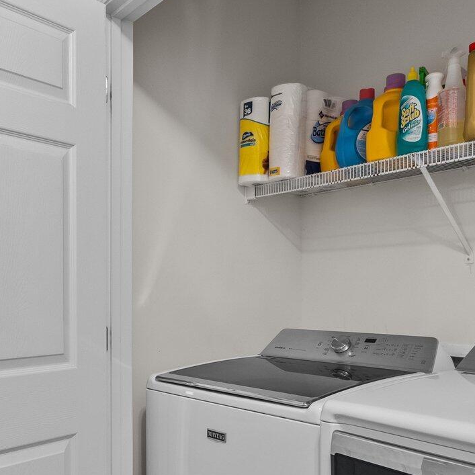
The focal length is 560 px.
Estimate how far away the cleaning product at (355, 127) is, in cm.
185.5
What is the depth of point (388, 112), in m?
1.73
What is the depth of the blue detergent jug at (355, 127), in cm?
185.5
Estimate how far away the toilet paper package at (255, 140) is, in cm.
199.4
